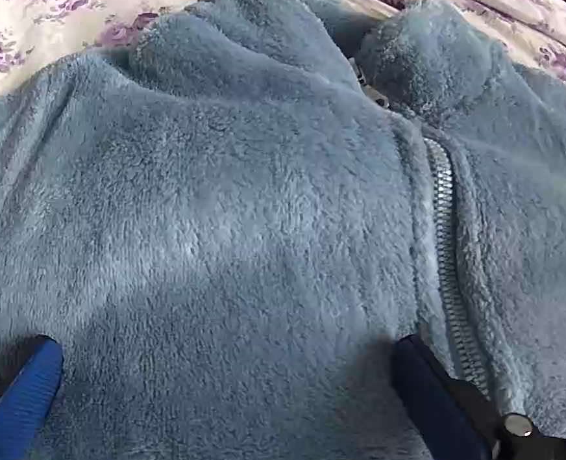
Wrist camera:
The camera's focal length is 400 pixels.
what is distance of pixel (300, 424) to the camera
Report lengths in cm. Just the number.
9.0
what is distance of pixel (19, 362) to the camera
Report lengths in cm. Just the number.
8.0
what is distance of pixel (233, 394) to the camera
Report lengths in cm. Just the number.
9.2
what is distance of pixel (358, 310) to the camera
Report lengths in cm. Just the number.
10.6
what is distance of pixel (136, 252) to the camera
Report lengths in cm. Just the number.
10.5
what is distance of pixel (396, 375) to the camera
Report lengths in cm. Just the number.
9.9
